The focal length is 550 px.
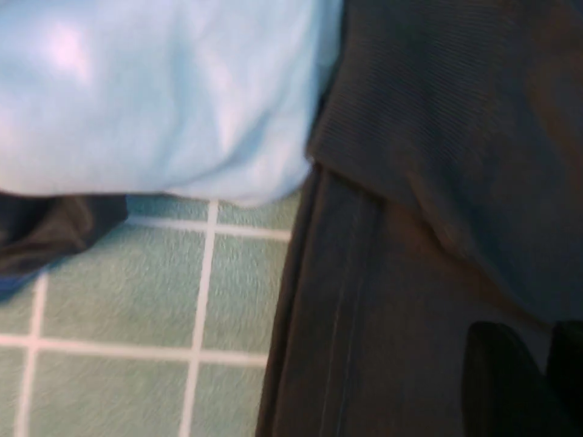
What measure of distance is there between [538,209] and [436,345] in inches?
2.22

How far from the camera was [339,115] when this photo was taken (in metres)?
0.158

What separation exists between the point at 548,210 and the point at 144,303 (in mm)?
133

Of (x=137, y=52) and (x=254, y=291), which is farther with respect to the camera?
(x=254, y=291)

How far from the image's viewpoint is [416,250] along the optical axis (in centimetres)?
17.5

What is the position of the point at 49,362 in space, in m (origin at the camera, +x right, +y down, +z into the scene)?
(-0.072, 0.043, 0.167)

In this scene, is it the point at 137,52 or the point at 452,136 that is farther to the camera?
the point at 452,136

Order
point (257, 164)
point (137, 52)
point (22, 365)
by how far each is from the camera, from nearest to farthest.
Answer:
1. point (137, 52)
2. point (257, 164)
3. point (22, 365)

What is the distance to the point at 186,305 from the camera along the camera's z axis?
0.561ft

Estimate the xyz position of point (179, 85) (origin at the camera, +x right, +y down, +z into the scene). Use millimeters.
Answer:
(-25, -30, 124)

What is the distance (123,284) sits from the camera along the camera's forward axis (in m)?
0.169

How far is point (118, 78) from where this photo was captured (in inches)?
4.59

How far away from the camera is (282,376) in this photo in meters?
0.172

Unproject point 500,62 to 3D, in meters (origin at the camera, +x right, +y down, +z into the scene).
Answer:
(0.067, -0.050, 0.175)

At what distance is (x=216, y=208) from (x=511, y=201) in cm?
9.5

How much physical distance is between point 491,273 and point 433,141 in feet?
0.156

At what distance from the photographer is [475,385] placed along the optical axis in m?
0.106

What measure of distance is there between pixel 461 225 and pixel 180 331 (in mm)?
95

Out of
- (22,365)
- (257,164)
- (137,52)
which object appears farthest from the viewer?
(22,365)

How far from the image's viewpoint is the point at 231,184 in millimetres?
147

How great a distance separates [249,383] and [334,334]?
31 mm

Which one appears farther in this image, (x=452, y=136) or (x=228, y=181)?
(x=452, y=136)

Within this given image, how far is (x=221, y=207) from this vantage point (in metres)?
0.172
